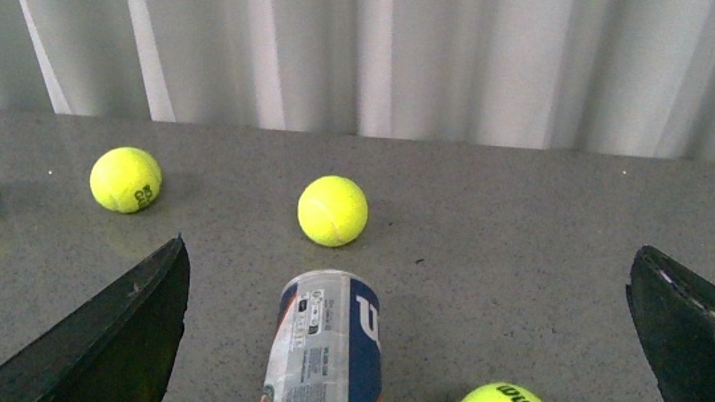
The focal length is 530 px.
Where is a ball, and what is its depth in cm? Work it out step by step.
Position in the image: (332, 204)
Opposite edges: (307, 236), (357, 186)
Size in the image = √((357 - 307)² + (236 - 186)²) = 71 px
Actual size ≈ 6.8 cm
Distance from the camera = focal length · actual size / size in the image = 530 · 6.8 / 71 = 50.8 cm
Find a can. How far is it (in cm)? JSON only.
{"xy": [323, 398], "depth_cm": 31.0}
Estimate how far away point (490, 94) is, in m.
0.690
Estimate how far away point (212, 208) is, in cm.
58.1
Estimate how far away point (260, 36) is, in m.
0.668
